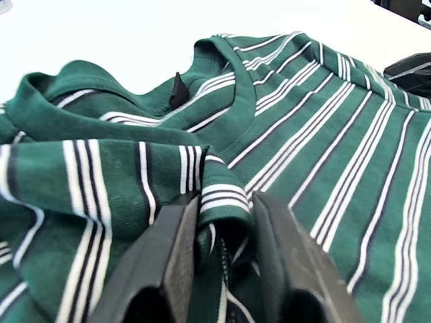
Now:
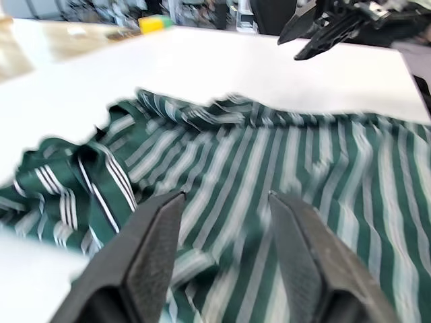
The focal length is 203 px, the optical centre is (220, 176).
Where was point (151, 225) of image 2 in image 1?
on the gripper
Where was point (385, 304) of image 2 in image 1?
on the gripper
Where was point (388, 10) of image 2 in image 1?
out of view
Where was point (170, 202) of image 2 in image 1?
on the gripper
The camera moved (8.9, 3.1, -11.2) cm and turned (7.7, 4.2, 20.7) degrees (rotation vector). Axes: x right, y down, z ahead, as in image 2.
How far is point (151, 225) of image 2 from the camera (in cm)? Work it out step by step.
In image 1: it moves with the camera, so can't triangulate
Depth by eye ≈ 6.7 cm
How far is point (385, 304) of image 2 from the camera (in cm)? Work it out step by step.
In image 1: it moves with the camera, so can't triangulate
Depth by eye ≈ 5.2 cm
